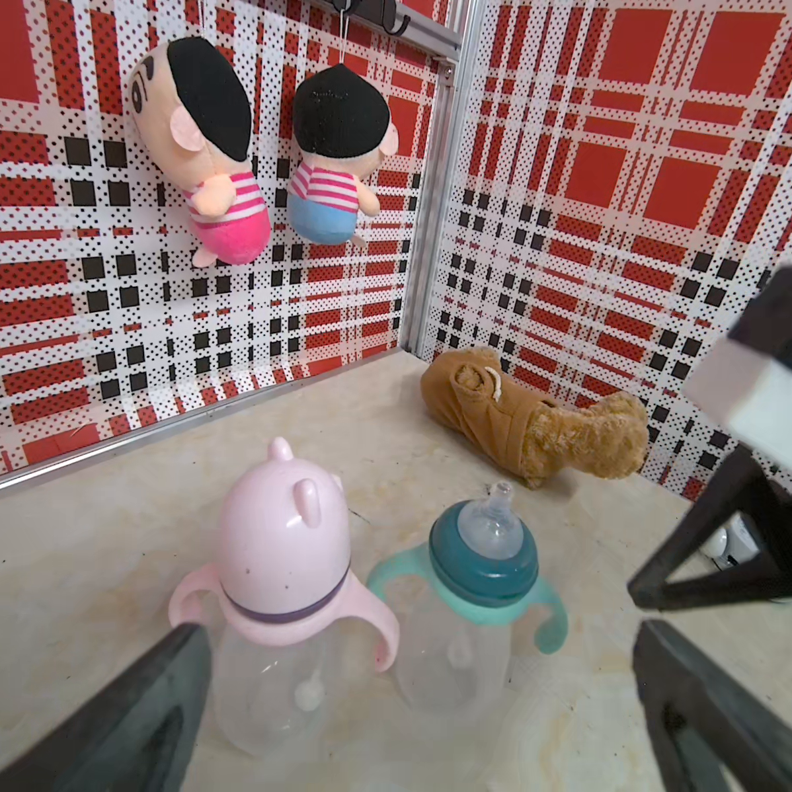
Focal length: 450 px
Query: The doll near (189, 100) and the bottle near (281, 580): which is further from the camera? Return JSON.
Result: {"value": "doll"}
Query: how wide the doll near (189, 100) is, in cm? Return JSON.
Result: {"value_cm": 8.2}
